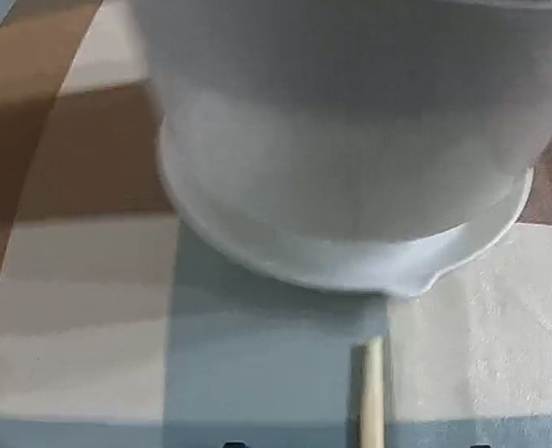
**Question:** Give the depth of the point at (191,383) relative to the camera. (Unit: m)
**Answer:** 0.128 m

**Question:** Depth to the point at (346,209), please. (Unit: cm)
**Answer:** 10.0 cm

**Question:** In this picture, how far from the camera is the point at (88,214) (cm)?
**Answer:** 15.8 cm

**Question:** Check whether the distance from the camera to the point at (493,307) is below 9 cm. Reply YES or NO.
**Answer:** NO

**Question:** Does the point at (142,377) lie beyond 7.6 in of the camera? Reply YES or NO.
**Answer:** NO

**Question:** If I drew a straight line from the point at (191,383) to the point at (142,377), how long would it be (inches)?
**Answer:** 0.6 in

